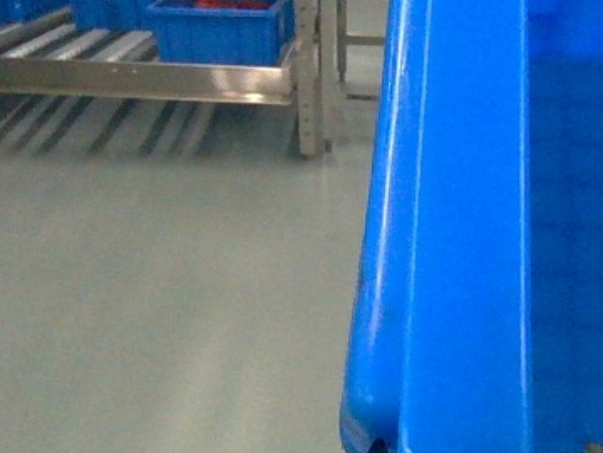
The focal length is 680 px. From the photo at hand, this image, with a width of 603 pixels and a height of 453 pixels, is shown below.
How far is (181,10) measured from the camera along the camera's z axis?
181.4 centimetres

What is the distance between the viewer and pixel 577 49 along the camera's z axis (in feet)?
0.99

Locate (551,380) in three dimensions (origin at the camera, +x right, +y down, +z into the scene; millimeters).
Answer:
(90, 55, 231)

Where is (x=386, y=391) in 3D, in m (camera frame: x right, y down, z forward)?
(0.010, 0.020, 0.079)

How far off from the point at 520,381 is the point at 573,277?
0.637ft

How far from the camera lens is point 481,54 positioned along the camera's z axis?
10.0cm

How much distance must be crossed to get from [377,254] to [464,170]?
16 mm

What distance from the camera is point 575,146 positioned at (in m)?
0.28

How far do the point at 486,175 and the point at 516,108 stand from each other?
1.2 cm

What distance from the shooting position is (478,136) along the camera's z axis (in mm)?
92

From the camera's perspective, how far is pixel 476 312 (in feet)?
0.26

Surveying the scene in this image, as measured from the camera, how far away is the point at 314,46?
6.210 feet

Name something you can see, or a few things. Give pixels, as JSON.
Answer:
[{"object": "roller shelf", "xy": [114, 67]}]

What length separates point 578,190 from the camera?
27.1cm
